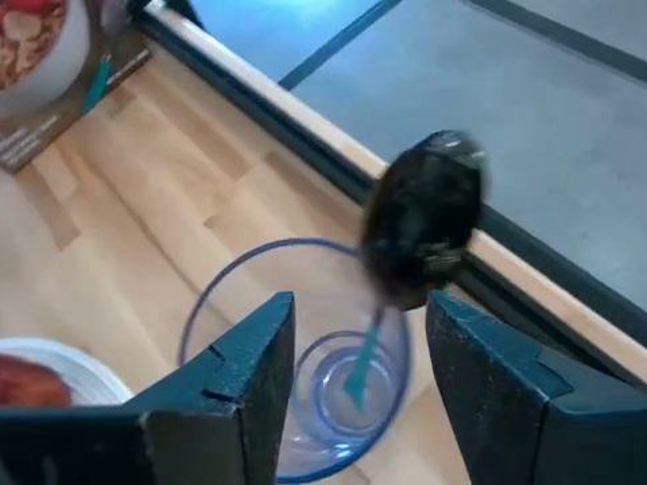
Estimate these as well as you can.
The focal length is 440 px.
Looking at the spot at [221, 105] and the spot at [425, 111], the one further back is the spot at [425, 111].
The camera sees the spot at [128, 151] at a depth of 43.9 cm.
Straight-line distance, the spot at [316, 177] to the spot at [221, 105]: 13.8 cm.
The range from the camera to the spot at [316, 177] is 37.3 cm.
